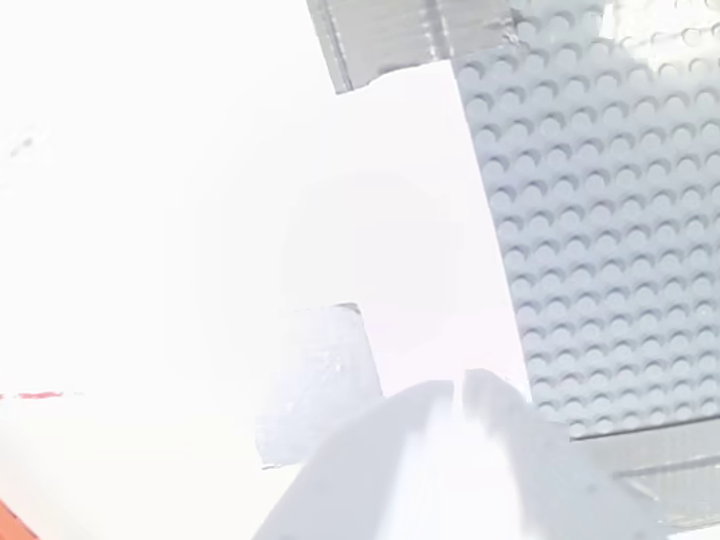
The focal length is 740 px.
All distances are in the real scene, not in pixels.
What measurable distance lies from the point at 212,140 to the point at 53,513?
0.699ft

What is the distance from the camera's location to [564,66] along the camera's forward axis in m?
0.162

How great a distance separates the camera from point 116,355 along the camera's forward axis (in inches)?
9.52

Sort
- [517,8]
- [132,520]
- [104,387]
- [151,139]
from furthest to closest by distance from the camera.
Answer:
[132,520] → [104,387] → [151,139] → [517,8]

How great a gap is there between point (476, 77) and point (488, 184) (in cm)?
2.8

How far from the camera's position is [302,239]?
0.203 meters

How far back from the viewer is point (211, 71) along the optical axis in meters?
0.190

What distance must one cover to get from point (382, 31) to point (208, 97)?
0.172 feet

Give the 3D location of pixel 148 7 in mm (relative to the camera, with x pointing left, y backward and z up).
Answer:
(61, -187, 73)

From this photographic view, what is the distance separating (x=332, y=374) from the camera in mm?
218

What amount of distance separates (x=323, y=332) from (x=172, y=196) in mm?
59

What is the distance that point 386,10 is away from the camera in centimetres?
17.0

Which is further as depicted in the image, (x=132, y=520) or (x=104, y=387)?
(x=132, y=520)

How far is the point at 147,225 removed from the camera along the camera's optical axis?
0.709 feet

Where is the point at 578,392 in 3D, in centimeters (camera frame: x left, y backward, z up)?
(-6.1, -19.7, -3.5)

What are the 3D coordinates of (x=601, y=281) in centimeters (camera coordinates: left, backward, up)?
(-6.2, -18.2, -0.3)

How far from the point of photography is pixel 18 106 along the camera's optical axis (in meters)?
0.213

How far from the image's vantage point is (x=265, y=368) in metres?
0.224

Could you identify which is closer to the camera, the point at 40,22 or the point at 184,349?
the point at 40,22

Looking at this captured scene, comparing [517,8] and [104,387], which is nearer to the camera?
[517,8]

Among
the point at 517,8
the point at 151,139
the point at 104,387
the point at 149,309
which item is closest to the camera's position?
the point at 517,8

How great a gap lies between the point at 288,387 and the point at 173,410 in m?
0.048

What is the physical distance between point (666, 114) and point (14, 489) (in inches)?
12.59
